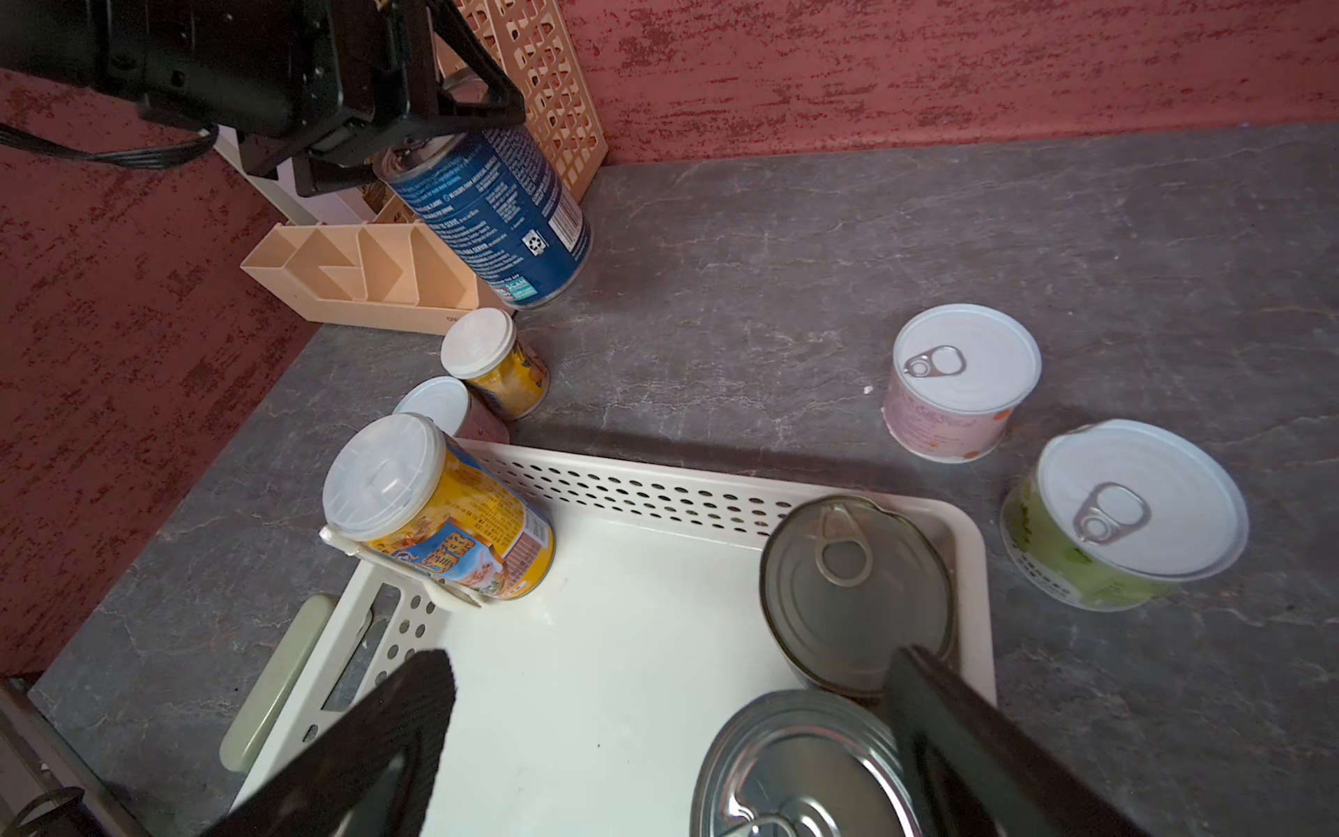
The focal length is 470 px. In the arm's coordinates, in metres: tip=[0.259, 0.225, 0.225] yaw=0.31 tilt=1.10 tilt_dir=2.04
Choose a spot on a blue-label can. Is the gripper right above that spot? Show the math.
Blue-label can: pixel (481, 184)
Going straight down, the gripper lands at: (744, 719)
Gap right in the image ~ -0.108 m
Gap up in the image ~ 0.232 m
Image right, in the arm's axes = (cos(yaw), sin(yaw)) = (cos(0.31), sin(0.31)) = (0.952, 0.305)
Image up, in the arm's axes = (-sin(yaw), cos(yaw)) = (-0.305, 0.952)
Move = gap right * image right + gap up * image up = -0.108 * (0.952, 0.305) + 0.232 * (-0.305, 0.952) = (-0.174, 0.188) m
Target = tip + move = (0.259, 0.225) + (-0.174, 0.188) = (0.085, 0.413) m
Length of the move = sqrt((-0.174)**2 + 0.188**2) = 0.256 m
Lined up (within 0.02 m)? 0.256 >= 0.02, so no
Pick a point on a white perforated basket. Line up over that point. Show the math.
White perforated basket: pixel (607, 669)
Going straight down, the gripper lands at: (744, 719)
Gap right in the image ~ -0.101 m
Gap up in the image ~ 0.033 m
Image right, in the arm's axes = (cos(yaw), sin(yaw)) = (cos(0.31), sin(0.31)) = (0.952, 0.305)
Image up, in the arm's axes = (-sin(yaw), cos(yaw)) = (-0.305, 0.952)
Move = gap right * image right + gap up * image up = -0.101 * (0.952, 0.305) + 0.033 * (-0.305, 0.952) = (-0.106, 0.001) m
Target = tip + move = (0.259, 0.225) + (-0.106, 0.001) = (0.153, 0.226) m
Length of the move = sqrt((-0.106)**2 + 0.001**2) = 0.106 m
Lined up already (within 0.02 m)? 0.106 >= 0.02, so no
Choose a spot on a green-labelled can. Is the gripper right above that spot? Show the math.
Green-labelled can: pixel (1123, 521)
Going straight down, the gripper lands at: (744, 719)
Gap right in the image ~ 0.176 m
Gap up in the image ~ 0.075 m
Image right, in the arm's axes = (cos(yaw), sin(yaw)) = (cos(0.31), sin(0.31)) = (0.952, 0.305)
Image up, in the arm's axes = (-sin(yaw), cos(yaw)) = (-0.305, 0.952)
Move = gap right * image right + gap up * image up = 0.176 * (0.952, 0.305) + 0.075 * (-0.305, 0.952) = (0.145, 0.125) m
Target = tip + move = (0.259, 0.225) + (0.145, 0.125) = (0.404, 0.350) m
Length of the move = sqrt(0.145**2 + 0.125**2) = 0.191 m
Lined up (within 0.02 m)? 0.191 >= 0.02, so no
